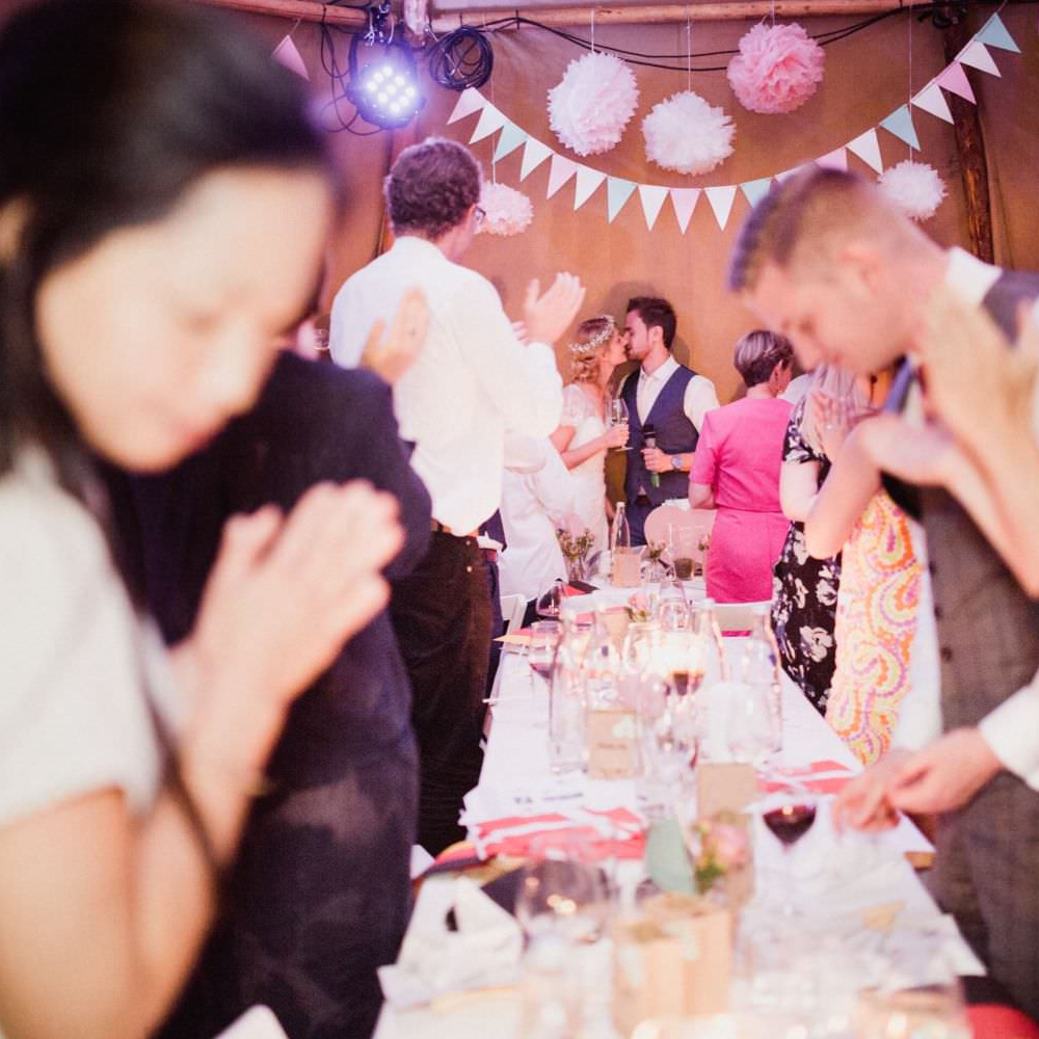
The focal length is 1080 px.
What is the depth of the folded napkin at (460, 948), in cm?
118.9
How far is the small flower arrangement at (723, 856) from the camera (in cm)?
123.3
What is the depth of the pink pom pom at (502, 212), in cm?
570.7
